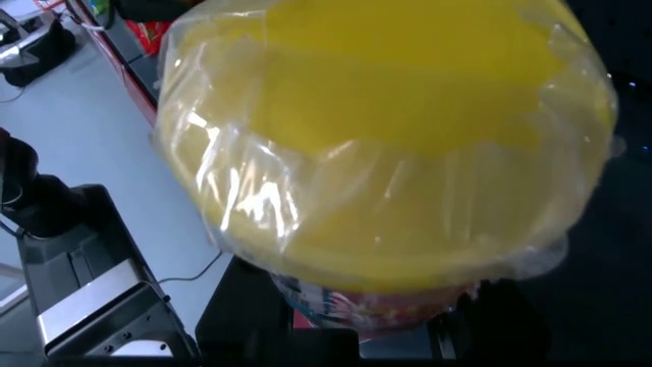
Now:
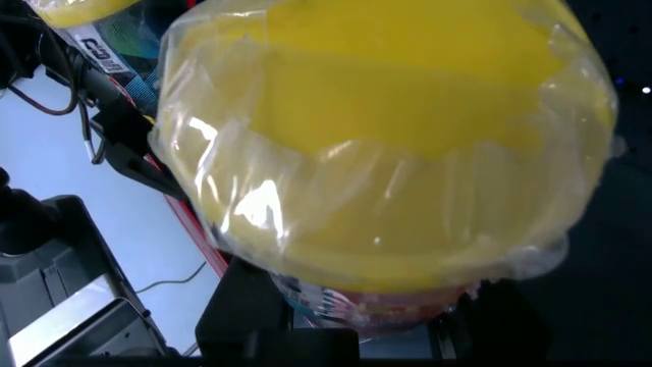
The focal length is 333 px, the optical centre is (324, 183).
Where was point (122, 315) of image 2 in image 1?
[144, 299]
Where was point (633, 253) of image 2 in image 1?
[643, 241]
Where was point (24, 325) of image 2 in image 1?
[52, 304]
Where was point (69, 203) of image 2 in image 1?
[95, 191]
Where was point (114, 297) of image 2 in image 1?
[137, 280]
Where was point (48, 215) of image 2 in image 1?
[77, 202]
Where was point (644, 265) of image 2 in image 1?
out of view
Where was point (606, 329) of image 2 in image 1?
[617, 310]
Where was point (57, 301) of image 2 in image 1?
[83, 282]
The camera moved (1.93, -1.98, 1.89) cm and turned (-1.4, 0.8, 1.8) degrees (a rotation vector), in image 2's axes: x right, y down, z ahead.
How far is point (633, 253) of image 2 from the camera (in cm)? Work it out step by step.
Match in image 1: (643, 241)
Lens distortion: small
With the camera's turn undone = (643, 241) rotated by (1.4, -0.8, -1.8) degrees = (635, 222)
Disparity in y = 222 - 253 = -31 px
Pixels from centre = 222 - 183 = 39 px
Depth = (focal length * move down - pixels from centre * move ahead) / disparity = (333 * (-1.98) - 39 * 1.89) / (-31) = (-659.34 - 73.71) / (-31) = -733.05 / (-31) = 23.6 cm
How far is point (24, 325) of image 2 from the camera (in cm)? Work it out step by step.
Match in image 1: (52, 304)
Lens distortion: small
With the camera's turn undone = (52, 304) rotated by (1.4, -0.8, -1.8) degrees = (50, 305)
Disparity in x = 50 - 24 = 26 px
Pixels from centre = 50 - 324 = -274 px
Depth = (focal length * move right - pixels from centre * move ahead) / disparity = (333 * 1.93 - (-274) * 1.89) / 26 = (642.69 - (-517.86)) / 26 = 1160.55 / 26 = 44.6 cm
